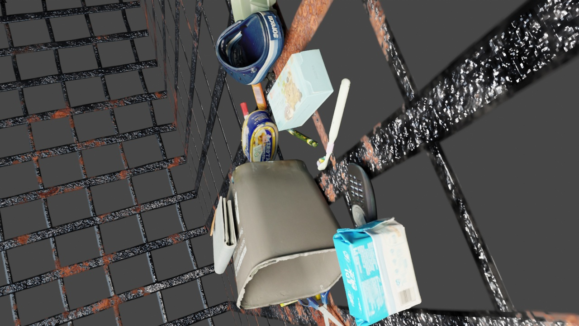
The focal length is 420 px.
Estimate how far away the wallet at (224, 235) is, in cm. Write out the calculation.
Edges: (220, 197), (225, 270)
Real size parallel to the image plane ≈ 13.8 cm
Size in the image = sqrt((225 - 220)^2 + (270 - 197)^2) = 73 px
Distance = focal length * real size / size in the image = 420 * 13.8 / 73 = 79.4 cm
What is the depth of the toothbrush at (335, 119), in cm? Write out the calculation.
Edges: (348, 78), (320, 170)
Real size parallel to the image plane ≈ 15.3 cm
Size in the image = sqrt((348 - 320)^2 + (170 - 78)^2) = 96 px
Distance = focal length * real size / size in the image = 420 * 15.3 / 96 = 66.9 cm
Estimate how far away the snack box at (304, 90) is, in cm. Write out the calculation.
Edges: (288, 58), (309, 117)
Real size parallel to the image plane ≈ 10.9 cm
Size in the image = sqrt((309 - 288)^2 + (117 - 58)^2) = 63 px
Distance = focal length * real size / size in the image = 420 * 10.9 / 63 = 72.7 cm
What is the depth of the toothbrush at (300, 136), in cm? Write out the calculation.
Edges: (287, 129), (317, 146)
Real size parallel to the image plane ≈ 6.8 cm
Size in the image = sqrt((317 - 287)^2 + (146 - 129)^2) = 34 px
Distance = focal length * real size / size in the image = 420 * 6.8 / 34 = 84.0 cm
